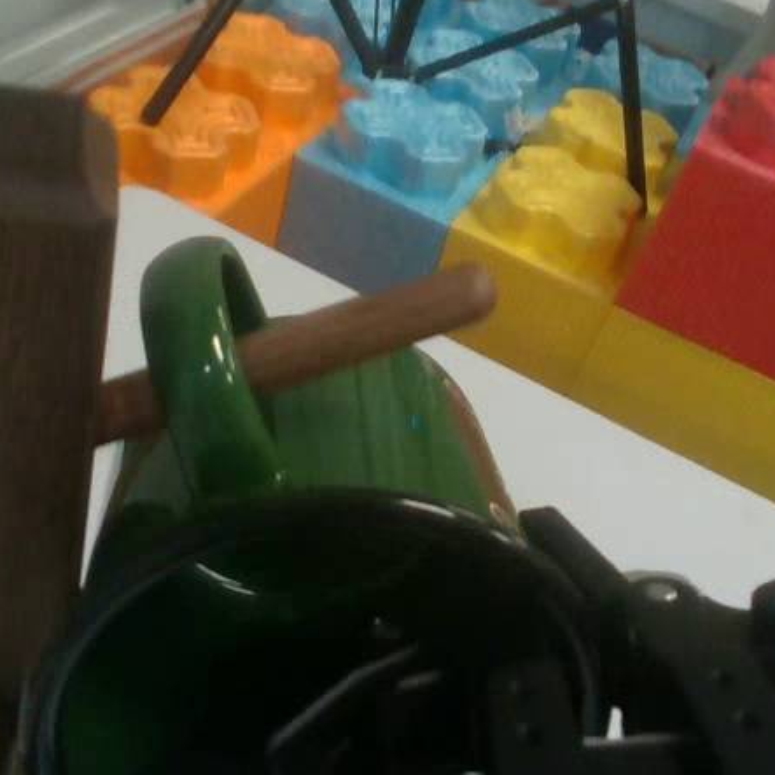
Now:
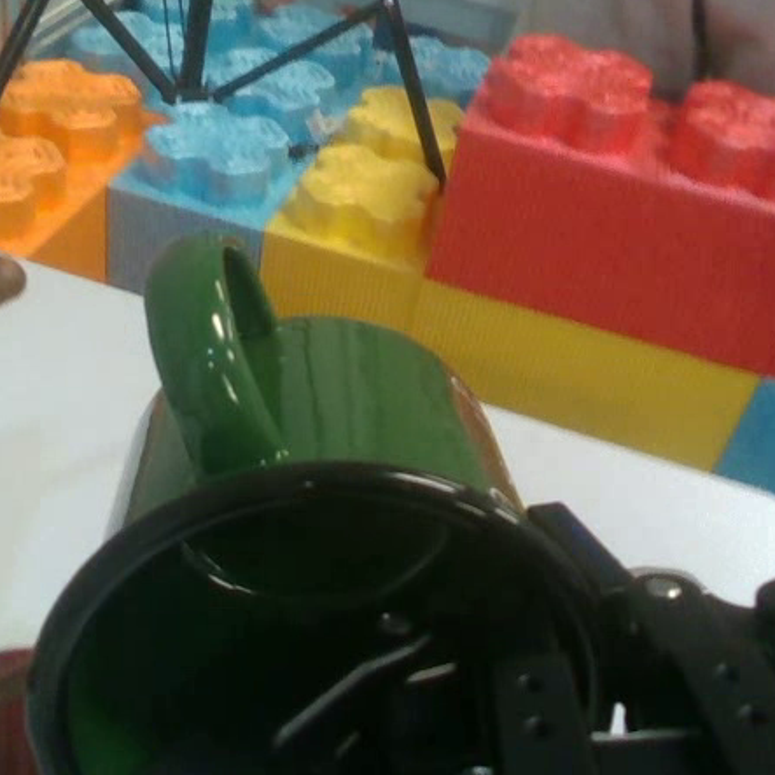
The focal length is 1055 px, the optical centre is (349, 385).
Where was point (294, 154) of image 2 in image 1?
[488, 149]
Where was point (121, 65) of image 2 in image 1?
[323, 30]
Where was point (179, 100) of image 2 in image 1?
[379, 75]
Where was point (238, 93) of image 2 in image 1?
[439, 76]
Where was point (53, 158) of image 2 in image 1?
[249, 118]
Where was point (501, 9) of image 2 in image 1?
[717, 24]
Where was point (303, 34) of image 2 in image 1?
[511, 21]
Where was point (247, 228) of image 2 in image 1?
[432, 220]
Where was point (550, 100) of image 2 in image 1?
out of view
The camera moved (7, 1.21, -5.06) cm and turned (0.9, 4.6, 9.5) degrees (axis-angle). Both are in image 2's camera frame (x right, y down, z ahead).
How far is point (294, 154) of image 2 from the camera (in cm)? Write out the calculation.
Match in image 1: (488, 149)
Lens distortion: small
Corrected for the turn = (488, 149) rotated by (-0.9, -4.6, -9.5) degrees = (364, 155)
Shift in x = 364 − 294 = 70 px
Pixels from centre = 364 − 349 = 15 px
Depth = (focal length × move right − pixels from centre × move ahead) ÷ shift = (1055 × 7 − 15 × (-5.06)) ÷ 70 = (7385 − (-75.9)) ÷ 70 = 7460.9 ÷ 70 = 106.6 cm
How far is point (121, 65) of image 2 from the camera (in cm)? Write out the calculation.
Match in image 1: (323, 30)
Lens distortion: small
Corrected for the turn = (323, 30) rotated by (-0.9, -4.6, -9.5) degrees = (181, 62)
Shift in x = 181 − 121 = 60 px
Pixels from centre = 181 − 349 = -168 px
Depth = (focal length × move right − pixels from centre × move ahead) ÷ shift = (1055 × 7 − (-168) × (-5.06)) ÷ 60 = (7385 − 850.08) ÷ 60 = 6534.92 ÷ 60 = 108.9 cm
